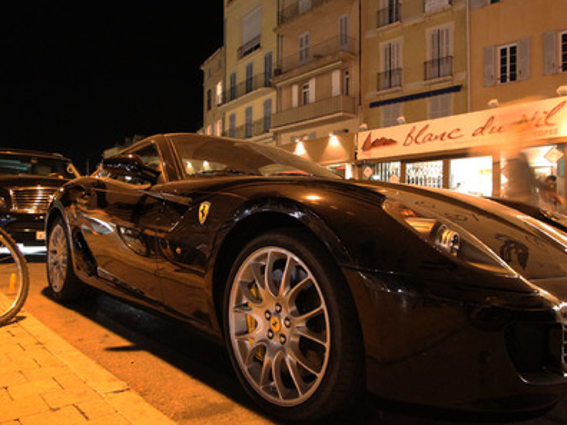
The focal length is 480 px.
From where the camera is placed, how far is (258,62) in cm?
3068

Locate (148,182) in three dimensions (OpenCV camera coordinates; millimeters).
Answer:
(-835, -188, 3038)

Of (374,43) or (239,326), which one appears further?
(374,43)

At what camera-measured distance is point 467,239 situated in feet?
5.49

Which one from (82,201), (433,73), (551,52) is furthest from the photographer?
(433,73)

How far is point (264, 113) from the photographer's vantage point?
30.4 m

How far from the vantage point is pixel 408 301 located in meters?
1.56

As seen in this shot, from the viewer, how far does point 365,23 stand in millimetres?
22257

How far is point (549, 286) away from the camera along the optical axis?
159cm

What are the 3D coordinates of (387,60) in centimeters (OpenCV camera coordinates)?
(475, -690, 2137)

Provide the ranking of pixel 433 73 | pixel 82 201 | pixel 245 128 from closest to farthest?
pixel 82 201, pixel 433 73, pixel 245 128

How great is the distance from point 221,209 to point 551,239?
1.51 m

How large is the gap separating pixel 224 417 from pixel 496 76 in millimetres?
17520

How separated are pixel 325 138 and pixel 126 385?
18359 millimetres

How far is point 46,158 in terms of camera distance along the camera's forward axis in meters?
8.48

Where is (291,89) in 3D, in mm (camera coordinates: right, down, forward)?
(504, -7113, 27542)

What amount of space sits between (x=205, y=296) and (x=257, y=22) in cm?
3128

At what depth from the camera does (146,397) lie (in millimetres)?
2285

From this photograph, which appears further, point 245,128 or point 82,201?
point 245,128

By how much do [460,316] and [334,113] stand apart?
22.3 m

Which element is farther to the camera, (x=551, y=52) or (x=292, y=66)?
(x=292, y=66)

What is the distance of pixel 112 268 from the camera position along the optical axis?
3235mm

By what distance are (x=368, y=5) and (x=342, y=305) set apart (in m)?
23.0
